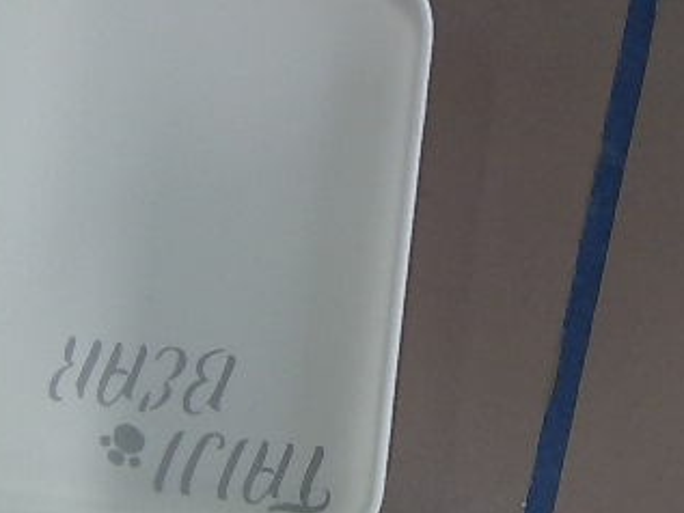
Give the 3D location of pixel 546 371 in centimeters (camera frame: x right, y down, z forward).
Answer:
(7.3, 4.1, 35.1)

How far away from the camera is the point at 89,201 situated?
370mm

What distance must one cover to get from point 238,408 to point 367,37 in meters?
0.141

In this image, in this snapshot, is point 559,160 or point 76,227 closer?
point 559,160

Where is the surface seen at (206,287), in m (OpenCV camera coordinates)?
(-0.048, 0.011, 0.366)

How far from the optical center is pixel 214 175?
36.3 cm

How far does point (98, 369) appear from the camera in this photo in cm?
37.3

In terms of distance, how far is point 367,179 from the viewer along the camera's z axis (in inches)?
13.97

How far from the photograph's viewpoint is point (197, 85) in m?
0.362

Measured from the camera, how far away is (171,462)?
371mm

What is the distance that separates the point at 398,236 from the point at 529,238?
4.7 cm

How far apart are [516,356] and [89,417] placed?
0.156 metres

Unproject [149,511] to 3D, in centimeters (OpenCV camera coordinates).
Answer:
(-6.9, 9.2, 37.3)

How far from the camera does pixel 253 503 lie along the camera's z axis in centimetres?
36.8

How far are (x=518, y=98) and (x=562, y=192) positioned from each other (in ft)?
0.121

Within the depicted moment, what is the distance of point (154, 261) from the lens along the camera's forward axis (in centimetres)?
36.8

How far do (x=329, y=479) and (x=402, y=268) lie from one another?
0.081m

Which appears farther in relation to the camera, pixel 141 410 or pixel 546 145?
pixel 141 410

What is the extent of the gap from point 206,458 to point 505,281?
12.6cm

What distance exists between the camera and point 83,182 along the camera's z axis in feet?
1.214
